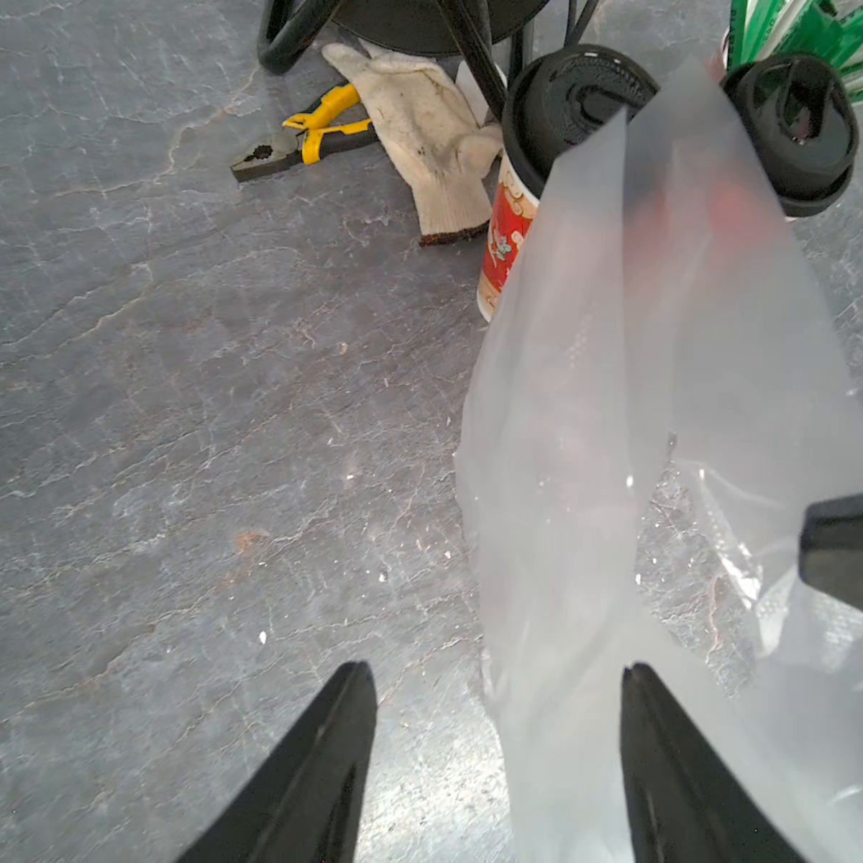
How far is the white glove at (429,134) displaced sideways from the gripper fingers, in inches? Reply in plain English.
Roughly 2.0 inches to the left for the white glove at (429,134).
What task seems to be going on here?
A clear plastic bag seems to be being handled or opened, perhaps so that something can be put in it.
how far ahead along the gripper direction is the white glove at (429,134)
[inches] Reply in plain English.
Close to 15.6 inches.
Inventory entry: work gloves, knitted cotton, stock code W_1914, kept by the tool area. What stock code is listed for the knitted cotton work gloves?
The stock code listed for the gloves is W_1914.
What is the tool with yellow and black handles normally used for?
It is a pair of pliers, normally used for gripping, bending or cutting things such as wire.
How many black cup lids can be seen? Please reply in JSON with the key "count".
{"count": 2}
